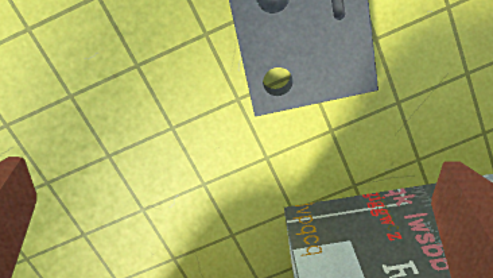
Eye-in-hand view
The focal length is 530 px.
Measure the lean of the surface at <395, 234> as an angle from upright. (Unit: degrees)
0
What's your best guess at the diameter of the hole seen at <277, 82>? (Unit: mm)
12
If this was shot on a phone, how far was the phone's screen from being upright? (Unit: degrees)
64
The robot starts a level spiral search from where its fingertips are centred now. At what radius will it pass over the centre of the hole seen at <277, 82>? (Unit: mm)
23
